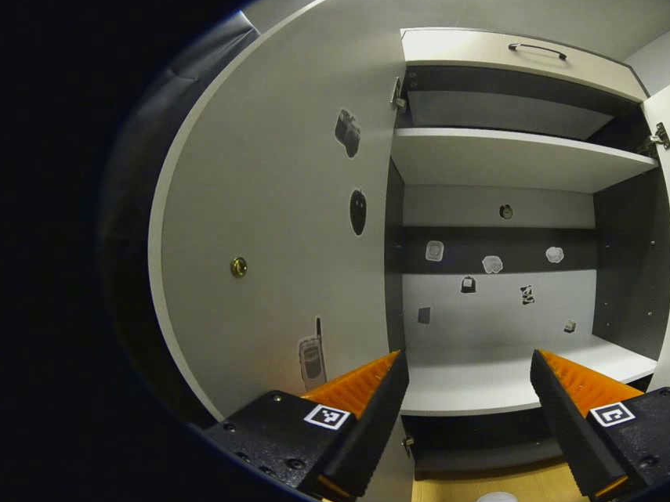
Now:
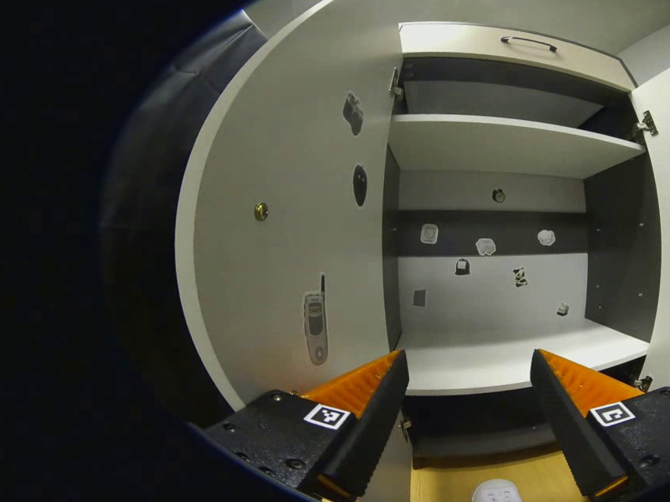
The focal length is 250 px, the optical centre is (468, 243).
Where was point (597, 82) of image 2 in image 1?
[608, 92]
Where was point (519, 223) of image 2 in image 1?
[526, 240]
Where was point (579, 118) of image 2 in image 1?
[589, 130]
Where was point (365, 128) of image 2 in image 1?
[363, 146]
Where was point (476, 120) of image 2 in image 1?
[483, 134]
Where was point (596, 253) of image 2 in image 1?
[605, 270]
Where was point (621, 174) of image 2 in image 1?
[631, 188]
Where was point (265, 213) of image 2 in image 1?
[243, 269]
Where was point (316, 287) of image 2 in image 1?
[311, 331]
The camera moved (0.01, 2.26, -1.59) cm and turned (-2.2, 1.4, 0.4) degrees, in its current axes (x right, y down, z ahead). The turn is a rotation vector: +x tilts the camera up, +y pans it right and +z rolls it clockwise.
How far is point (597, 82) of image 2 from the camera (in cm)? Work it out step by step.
Match in image 1: (608, 92)
Lens distortion: too large to triangulate
Depth by eye ≈ 38.4 cm
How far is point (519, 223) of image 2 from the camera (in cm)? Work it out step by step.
Match in image 1: (526, 240)
Lens distortion: small
With the camera's turn undone = (526, 240) rotated by (2.2, -1.4, -0.4) degrees = (520, 230)
Shift in y = 230 − 223 = 7 px, too small to triangulate
Depth by eye ≈ 59.6 cm
